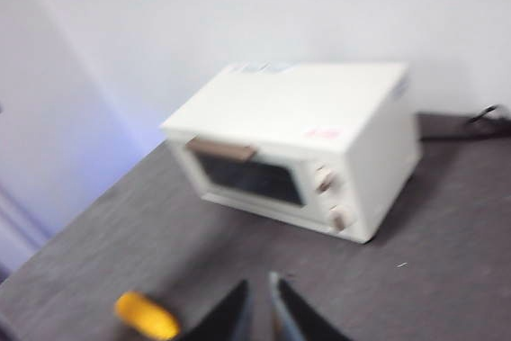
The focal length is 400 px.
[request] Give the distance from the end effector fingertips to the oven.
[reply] 41.3 centimetres.
